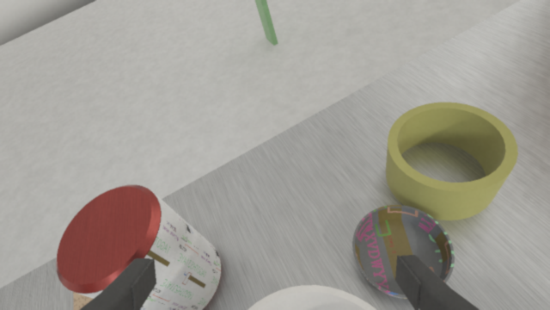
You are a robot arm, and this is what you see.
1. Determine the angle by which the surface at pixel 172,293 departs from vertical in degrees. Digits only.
0
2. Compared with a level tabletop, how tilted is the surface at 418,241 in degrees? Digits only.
0
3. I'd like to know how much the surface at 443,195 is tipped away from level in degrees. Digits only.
90
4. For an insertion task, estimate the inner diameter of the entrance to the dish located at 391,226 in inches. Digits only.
2.7
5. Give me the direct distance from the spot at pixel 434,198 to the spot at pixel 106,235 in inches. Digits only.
9.2
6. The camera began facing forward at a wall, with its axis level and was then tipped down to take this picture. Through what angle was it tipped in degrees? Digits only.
50
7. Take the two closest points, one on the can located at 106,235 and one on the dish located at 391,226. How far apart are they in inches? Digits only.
4.6
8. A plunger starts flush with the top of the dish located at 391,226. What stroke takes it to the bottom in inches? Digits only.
0.7
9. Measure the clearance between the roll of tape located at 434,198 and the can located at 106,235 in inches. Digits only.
6.7
